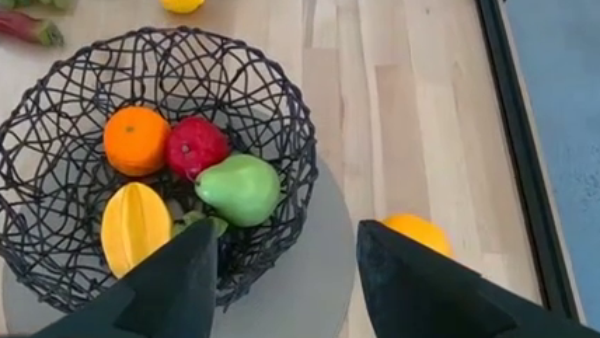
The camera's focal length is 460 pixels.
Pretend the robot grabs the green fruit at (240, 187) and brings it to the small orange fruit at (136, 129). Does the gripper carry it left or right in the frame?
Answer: left
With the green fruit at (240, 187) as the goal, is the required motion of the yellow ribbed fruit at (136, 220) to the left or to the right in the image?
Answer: right
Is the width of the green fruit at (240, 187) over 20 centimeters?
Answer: nope
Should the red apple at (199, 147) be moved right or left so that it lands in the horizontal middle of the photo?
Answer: right
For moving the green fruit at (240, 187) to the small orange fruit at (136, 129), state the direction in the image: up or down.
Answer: up
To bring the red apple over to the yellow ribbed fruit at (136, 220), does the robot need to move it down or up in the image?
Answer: down
